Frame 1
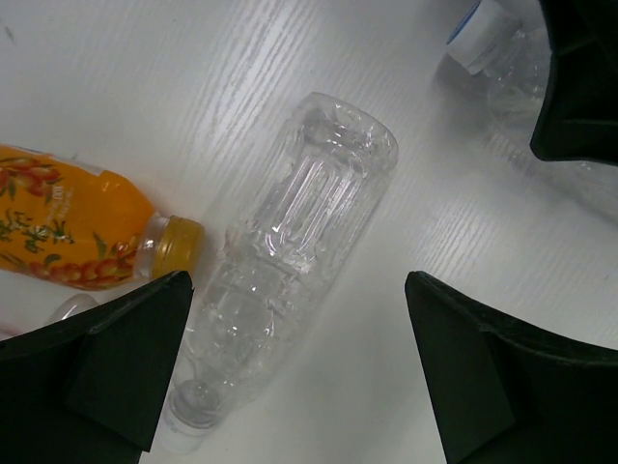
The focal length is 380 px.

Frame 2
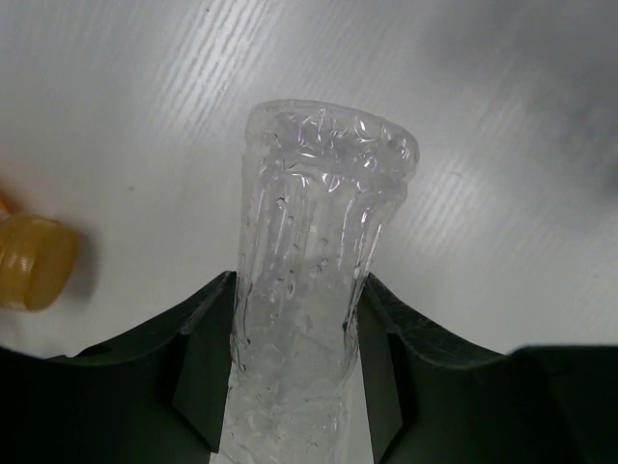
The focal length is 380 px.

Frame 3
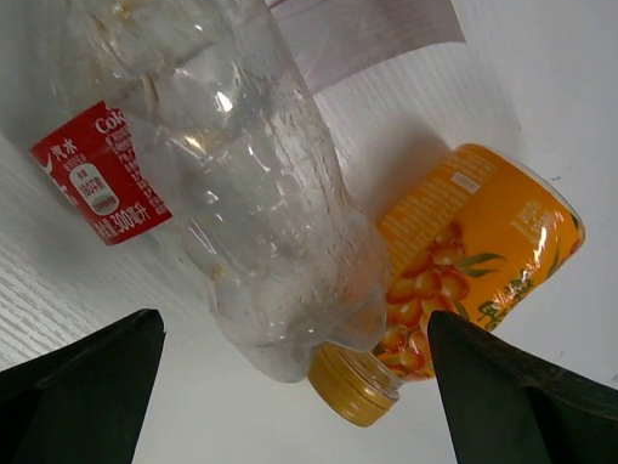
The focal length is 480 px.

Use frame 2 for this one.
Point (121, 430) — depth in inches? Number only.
2.3

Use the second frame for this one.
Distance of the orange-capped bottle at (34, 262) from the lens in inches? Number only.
5.7

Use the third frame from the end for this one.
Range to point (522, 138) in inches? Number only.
9.3

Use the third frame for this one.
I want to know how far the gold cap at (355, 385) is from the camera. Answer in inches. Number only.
7.3

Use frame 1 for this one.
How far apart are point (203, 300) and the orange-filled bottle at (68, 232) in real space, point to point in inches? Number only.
3.5

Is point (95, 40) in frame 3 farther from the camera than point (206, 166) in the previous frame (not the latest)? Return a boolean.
false

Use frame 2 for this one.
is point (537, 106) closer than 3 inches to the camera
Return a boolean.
false

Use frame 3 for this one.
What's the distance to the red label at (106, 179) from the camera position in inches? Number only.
4.5

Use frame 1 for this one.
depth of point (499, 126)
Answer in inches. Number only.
9.3

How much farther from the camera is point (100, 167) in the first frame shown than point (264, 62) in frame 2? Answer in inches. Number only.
2.3

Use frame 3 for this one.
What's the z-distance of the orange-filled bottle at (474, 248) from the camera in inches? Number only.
6.5

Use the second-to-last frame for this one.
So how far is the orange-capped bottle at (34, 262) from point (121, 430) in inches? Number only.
4.6

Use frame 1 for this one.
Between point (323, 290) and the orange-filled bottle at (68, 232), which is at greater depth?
point (323, 290)

